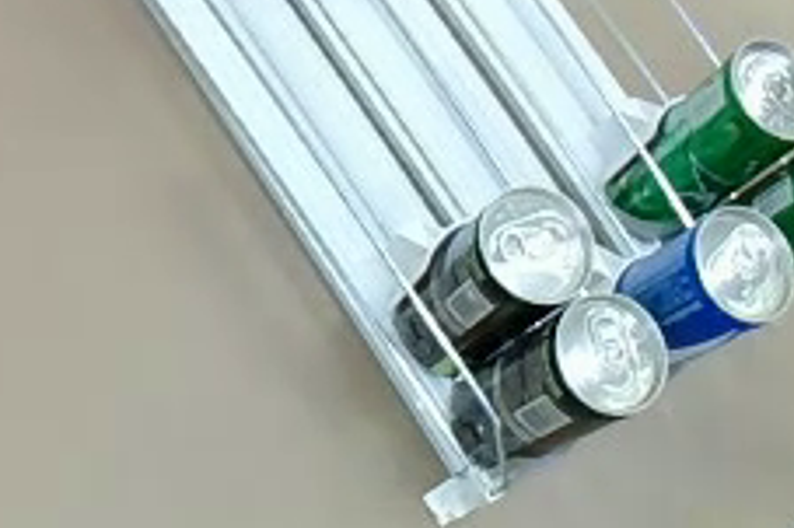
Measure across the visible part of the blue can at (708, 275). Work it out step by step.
Actual span ≈ 4.8 cm
Edge pixels: (682, 231), (742, 330)
Apparent span = √((742 - 682)² + (330 - 231)²) = 116 px
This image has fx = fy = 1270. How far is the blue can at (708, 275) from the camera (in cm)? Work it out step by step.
Depth = focal length × actual span / apparent span = 1270 × 4.8 / 116 = 52.6 cm
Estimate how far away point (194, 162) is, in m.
0.616
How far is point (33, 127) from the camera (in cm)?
60.3
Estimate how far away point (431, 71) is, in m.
0.652
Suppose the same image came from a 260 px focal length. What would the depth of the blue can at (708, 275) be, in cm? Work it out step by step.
Depth = focal length × actual span / apparent span = 260 × 4.8 / 116 = 10.8 cm
